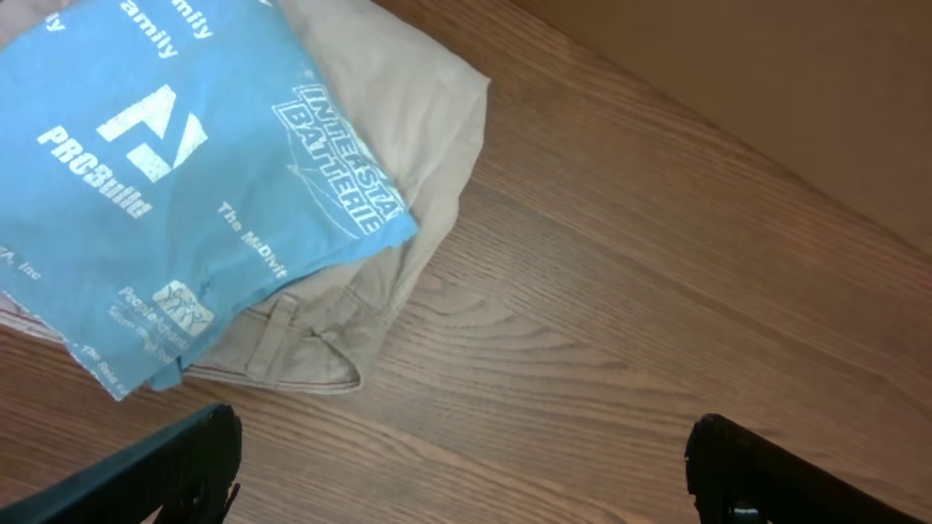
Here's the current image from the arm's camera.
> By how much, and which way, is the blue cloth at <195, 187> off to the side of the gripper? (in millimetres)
left by 151
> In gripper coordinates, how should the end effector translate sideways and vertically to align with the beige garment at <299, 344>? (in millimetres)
left by 107, then down by 106
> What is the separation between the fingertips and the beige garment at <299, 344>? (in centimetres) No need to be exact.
23
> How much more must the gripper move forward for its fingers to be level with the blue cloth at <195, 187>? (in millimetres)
183
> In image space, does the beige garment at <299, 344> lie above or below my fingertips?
above
